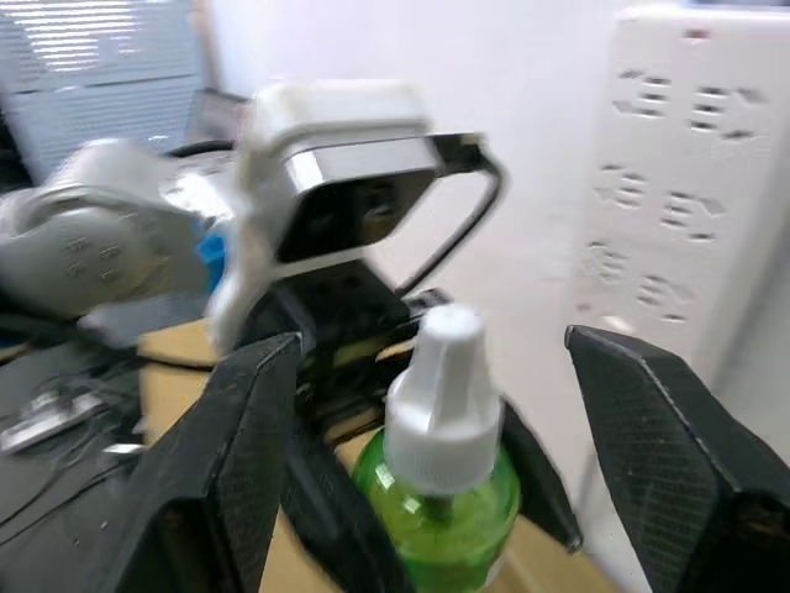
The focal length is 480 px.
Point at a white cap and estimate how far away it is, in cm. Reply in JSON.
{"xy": [442, 400], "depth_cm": 11.0}
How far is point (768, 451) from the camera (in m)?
0.062
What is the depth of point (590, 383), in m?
0.095
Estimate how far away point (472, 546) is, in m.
0.121
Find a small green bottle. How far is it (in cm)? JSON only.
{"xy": [437, 476], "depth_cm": 11.6}
